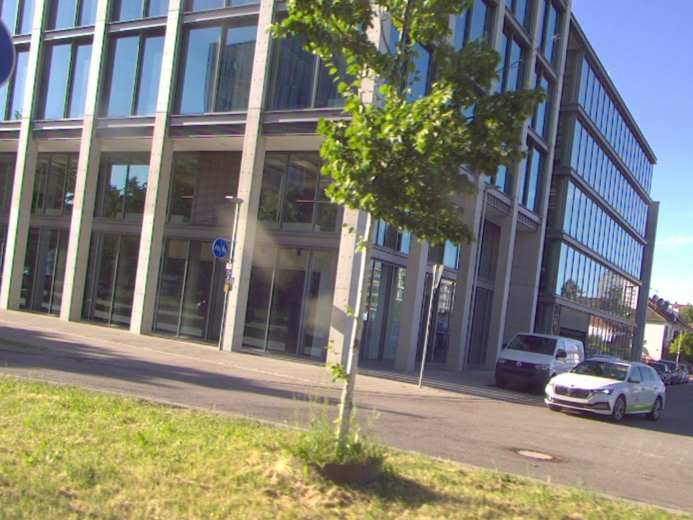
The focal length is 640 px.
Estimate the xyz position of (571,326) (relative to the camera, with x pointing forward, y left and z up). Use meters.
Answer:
(37.54, -13.71, -3.84)

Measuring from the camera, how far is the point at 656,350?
75.1 metres

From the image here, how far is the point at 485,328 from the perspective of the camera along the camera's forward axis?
31237 millimetres

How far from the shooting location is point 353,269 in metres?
18.6

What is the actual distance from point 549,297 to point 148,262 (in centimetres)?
2167

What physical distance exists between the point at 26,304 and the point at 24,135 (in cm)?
847

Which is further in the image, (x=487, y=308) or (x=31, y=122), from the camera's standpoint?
(x=487, y=308)

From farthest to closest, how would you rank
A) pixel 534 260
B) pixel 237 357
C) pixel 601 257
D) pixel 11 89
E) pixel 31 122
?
1. pixel 601 257
2. pixel 534 260
3. pixel 31 122
4. pixel 237 357
5. pixel 11 89

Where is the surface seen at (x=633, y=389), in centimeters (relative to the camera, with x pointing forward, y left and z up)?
(1489, -704, -303)

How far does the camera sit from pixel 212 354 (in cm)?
1889

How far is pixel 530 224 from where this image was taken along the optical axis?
30457 mm

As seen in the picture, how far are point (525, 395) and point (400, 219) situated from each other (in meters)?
15.2

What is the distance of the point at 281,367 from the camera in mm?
17449

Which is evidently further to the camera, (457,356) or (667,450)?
(457,356)

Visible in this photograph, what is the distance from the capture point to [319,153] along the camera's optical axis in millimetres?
5385

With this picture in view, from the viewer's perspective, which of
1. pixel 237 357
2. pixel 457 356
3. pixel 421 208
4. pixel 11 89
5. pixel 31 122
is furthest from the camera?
pixel 31 122

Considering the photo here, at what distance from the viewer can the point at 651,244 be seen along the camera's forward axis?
5578cm

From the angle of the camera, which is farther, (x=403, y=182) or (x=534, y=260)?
(x=534, y=260)

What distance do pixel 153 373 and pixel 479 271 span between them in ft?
66.0

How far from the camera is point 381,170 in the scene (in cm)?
486

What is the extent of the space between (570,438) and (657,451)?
56.9 inches

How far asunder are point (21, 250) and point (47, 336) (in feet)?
31.2

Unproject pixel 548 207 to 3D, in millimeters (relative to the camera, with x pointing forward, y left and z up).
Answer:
(31781, -10259, 2556)
